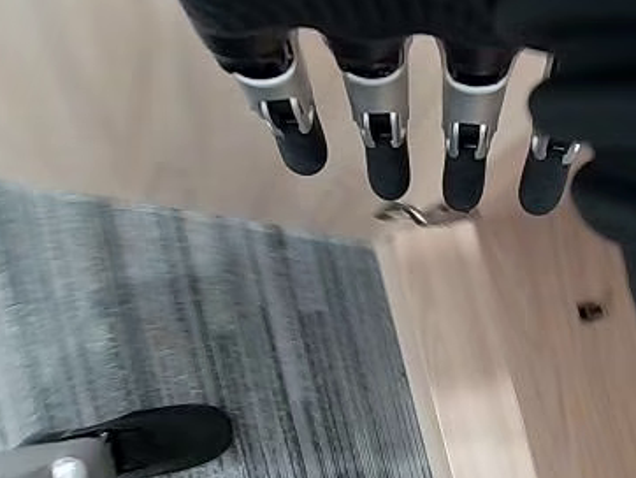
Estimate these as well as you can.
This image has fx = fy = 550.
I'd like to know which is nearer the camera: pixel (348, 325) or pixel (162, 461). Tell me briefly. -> pixel (162, 461)
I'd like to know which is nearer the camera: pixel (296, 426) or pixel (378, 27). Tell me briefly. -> pixel (378, 27)
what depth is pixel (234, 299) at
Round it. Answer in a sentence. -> I'd say 63 centimeters.
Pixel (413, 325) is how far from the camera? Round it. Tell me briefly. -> About 61 centimeters.
